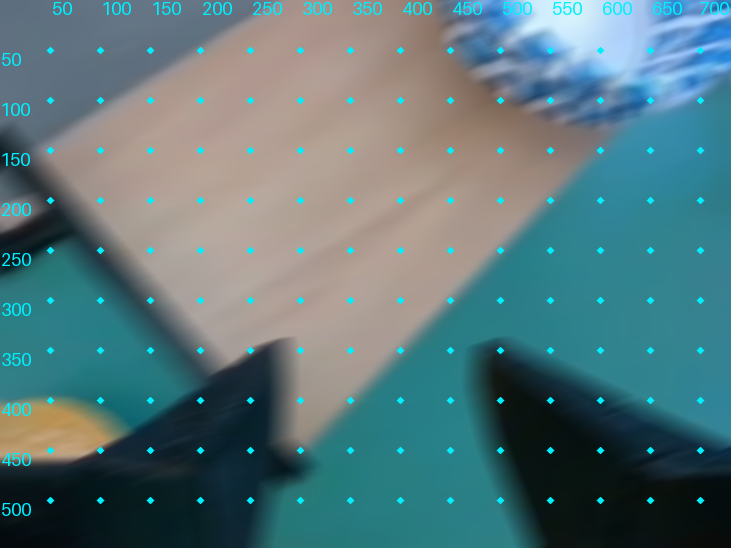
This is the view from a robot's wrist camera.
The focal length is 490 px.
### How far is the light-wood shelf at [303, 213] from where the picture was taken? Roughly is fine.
About 27 cm

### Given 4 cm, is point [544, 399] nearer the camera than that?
Nope

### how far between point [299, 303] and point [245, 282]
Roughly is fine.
About 3 cm

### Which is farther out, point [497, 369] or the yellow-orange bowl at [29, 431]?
The yellow-orange bowl at [29, 431]

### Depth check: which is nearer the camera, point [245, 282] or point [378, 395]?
Point [245, 282]

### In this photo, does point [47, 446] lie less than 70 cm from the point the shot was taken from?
Yep

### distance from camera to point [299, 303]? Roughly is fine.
About 26 cm

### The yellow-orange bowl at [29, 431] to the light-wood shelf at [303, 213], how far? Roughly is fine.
About 23 cm

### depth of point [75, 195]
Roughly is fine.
About 23 cm

